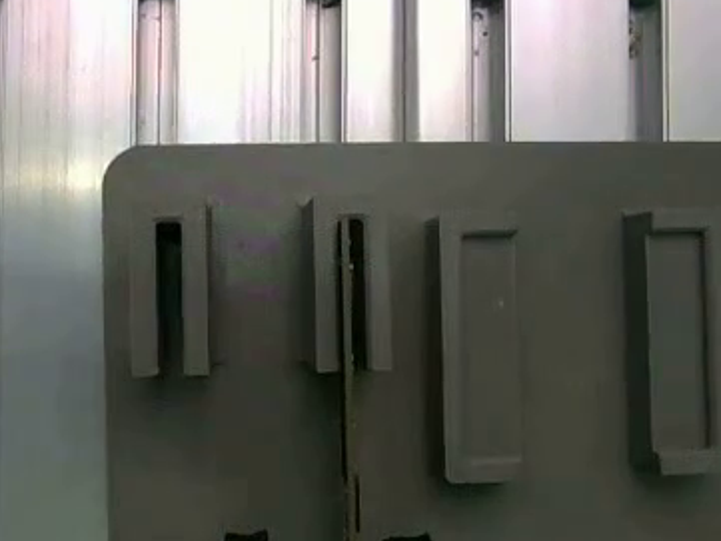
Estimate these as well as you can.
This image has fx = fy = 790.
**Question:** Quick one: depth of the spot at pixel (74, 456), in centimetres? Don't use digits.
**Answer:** Eighteen centimetres

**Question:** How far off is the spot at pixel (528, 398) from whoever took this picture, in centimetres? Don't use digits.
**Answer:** Nineteen centimetres

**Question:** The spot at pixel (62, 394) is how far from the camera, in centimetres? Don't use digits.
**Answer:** Eighteen centimetres

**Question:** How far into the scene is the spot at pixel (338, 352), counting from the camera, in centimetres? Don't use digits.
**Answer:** Sixteen centimetres

